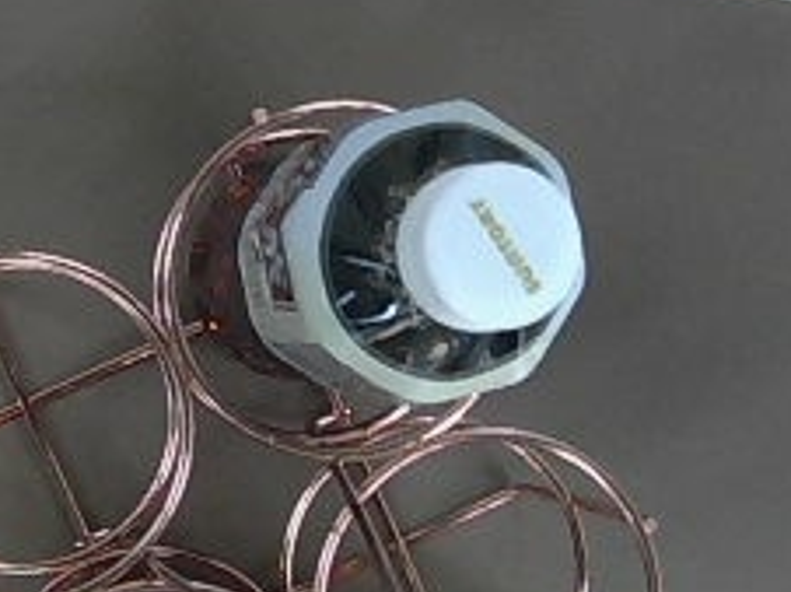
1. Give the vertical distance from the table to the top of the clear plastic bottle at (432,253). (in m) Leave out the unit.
0.181
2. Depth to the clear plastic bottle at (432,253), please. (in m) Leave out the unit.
0.329
